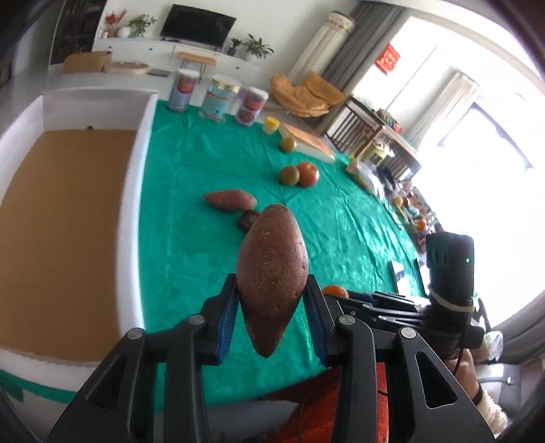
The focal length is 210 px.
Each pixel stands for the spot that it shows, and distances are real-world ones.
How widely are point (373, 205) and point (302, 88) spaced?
6.879 feet

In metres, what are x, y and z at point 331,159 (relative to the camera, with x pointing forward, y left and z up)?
(0.726, -0.228, 0.245)

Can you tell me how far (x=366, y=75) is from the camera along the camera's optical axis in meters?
1.960

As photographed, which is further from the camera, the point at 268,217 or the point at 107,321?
the point at 107,321

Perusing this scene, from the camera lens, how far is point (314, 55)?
2.094 metres

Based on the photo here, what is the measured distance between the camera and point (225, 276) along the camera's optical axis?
0.295 metres

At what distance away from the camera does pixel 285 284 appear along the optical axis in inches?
3.94

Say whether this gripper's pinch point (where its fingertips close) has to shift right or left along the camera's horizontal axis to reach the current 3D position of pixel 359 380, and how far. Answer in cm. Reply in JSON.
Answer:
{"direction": "right", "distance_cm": 2.7}

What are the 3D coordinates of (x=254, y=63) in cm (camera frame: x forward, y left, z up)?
(220.6, 21.1, 218.2)

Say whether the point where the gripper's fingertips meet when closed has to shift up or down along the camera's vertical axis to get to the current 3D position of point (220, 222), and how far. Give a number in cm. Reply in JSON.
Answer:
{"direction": "up", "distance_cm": 4.1}

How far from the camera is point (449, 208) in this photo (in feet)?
7.560

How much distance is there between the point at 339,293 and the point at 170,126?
507 millimetres

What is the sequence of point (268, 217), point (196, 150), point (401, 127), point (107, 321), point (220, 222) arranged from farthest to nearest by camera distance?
1. point (401, 127)
2. point (196, 150)
3. point (220, 222)
4. point (107, 321)
5. point (268, 217)

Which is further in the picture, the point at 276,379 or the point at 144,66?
the point at 144,66

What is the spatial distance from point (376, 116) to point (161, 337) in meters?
2.511

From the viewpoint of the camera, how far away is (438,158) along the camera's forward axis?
2387 mm

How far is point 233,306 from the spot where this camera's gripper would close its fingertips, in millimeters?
38

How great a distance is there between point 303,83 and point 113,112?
101.58 inches

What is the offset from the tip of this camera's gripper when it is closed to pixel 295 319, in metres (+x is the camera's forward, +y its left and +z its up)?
(0.174, -0.039, -0.111)

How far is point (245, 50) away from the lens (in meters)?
2.059

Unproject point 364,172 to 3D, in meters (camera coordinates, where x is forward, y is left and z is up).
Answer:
(0.748, -0.369, 0.208)

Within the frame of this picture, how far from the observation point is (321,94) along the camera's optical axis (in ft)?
7.029

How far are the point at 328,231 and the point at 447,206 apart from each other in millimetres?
3153

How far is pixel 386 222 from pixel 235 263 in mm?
629

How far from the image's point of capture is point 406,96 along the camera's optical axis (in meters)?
2.237

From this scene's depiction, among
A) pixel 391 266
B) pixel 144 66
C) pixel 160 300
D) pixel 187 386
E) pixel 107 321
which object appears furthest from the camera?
pixel 144 66

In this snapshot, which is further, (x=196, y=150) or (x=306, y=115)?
(x=306, y=115)
